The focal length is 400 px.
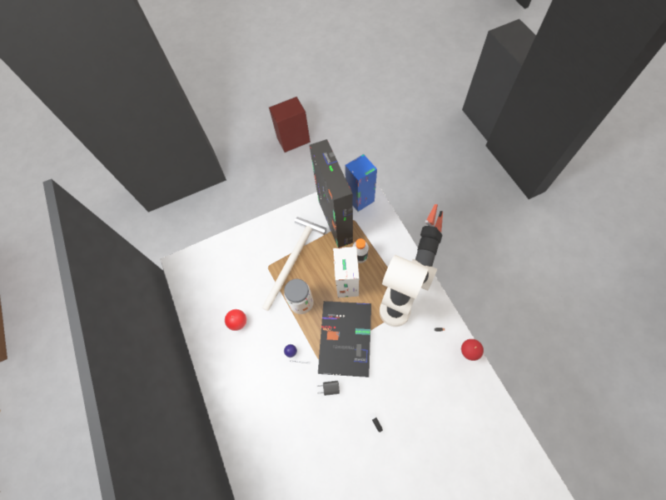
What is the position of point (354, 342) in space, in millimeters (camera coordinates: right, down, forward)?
(63, 275, 1181)

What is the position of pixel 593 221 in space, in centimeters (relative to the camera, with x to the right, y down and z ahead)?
(152.0, -16.7, 231.9)

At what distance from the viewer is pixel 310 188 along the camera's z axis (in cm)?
251.1

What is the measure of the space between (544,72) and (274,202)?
5.214ft

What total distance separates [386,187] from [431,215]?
1.318 meters

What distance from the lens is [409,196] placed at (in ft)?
8.044

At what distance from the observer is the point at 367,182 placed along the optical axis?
1.248m

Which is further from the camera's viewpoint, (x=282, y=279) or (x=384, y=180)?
(x=384, y=180)

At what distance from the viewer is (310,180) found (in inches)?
99.86

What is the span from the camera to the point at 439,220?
1.242 m

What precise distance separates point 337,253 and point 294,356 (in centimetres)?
32.9

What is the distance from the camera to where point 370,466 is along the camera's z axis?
41.74 inches

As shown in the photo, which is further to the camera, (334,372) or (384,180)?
(384,180)

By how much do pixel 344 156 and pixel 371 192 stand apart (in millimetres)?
1347

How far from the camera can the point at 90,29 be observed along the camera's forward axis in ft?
4.939

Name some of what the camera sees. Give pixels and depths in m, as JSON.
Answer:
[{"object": "book", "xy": [345, 339], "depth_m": 1.186}, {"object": "box", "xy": [346, 272], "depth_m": 1.109}, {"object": "jar", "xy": [298, 296], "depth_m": 1.127}]

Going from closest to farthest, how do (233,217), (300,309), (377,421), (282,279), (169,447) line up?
1. (169,447)
2. (377,421)
3. (300,309)
4. (282,279)
5. (233,217)

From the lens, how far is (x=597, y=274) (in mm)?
2188
